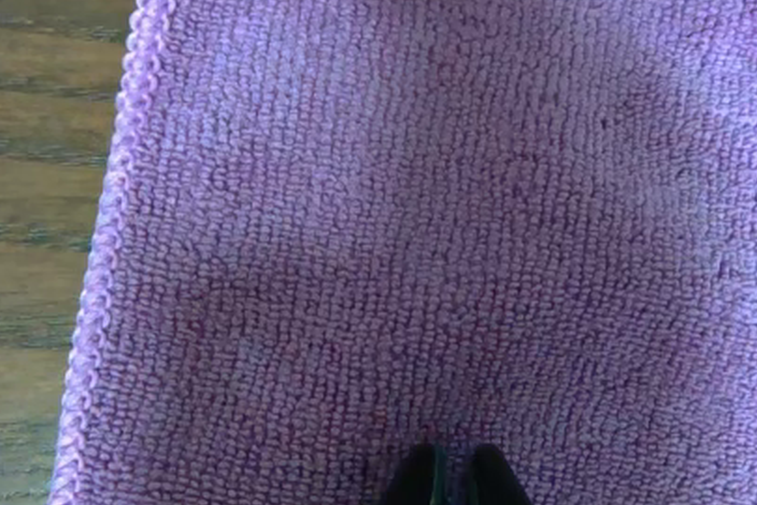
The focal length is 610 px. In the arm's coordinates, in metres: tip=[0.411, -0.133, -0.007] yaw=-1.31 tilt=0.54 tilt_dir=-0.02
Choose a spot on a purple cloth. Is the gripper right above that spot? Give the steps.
Purple cloth: pixel (572, 195)
Where the gripper would land: (444, 474)
Gap right in the picture: about 0.021 m
Gap up in the picture: about 0.045 m
Picture right, in the arm's axes = (cos(yaw), sin(yaw)) = (cos(-1.31), sin(-1.31)) = (0.258, -0.966)
Picture up, in the arm's axes = (-sin(yaw), cos(yaw)) = (0.966, 0.258)
Move = gap right * picture right + gap up * picture up = 0.021 * (0.258, -0.966) + 0.045 * (0.966, 0.258) = (0.049, -0.009) m
New position = tip + move = (0.411, -0.133) + (0.049, -0.009) = (0.460, -0.142) m
Length of the move = sqrt(0.049^2 + (-0.009)^2) = 0.050 m
Lined up (within 0.02 m)? 0.050 >= 0.02, so no
